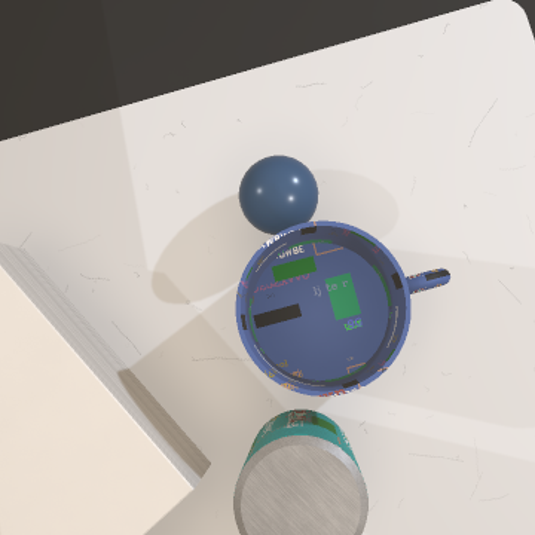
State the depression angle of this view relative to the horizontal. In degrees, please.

85

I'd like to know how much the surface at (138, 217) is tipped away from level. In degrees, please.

0

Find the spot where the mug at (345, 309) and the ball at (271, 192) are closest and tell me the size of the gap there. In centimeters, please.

0.5

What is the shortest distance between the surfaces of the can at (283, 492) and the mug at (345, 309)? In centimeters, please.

1.7

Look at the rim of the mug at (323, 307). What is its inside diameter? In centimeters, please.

8.9

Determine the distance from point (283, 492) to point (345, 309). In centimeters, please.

15.0

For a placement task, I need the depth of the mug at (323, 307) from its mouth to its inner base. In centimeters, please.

7.9

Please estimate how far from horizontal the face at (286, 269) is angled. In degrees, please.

0

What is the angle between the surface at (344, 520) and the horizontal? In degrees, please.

0

